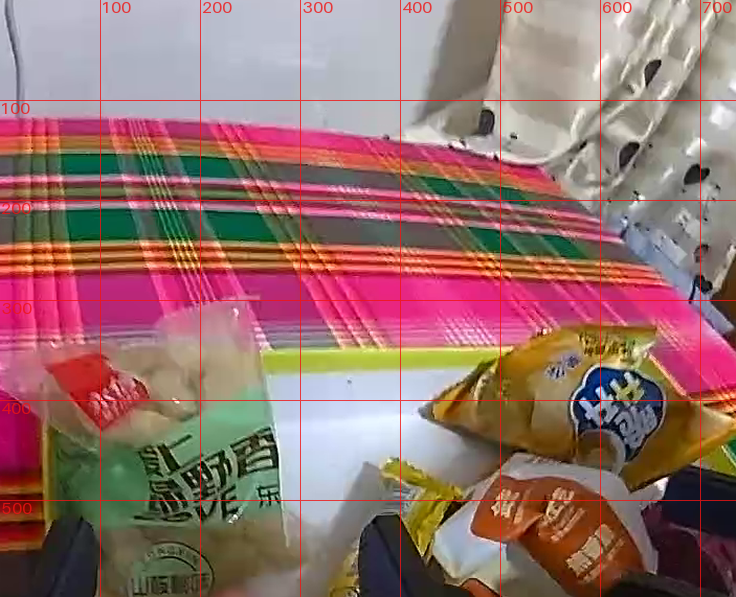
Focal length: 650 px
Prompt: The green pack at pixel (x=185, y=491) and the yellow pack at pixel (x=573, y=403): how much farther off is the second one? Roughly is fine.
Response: 7 cm

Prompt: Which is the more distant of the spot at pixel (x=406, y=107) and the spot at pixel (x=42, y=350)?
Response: the spot at pixel (x=406, y=107)

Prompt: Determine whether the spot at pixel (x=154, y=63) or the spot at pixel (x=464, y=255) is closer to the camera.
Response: the spot at pixel (x=464, y=255)

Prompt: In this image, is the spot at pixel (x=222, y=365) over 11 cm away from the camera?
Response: yes

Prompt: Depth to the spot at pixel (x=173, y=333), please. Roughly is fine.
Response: 17 cm

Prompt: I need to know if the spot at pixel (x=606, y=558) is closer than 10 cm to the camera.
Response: no

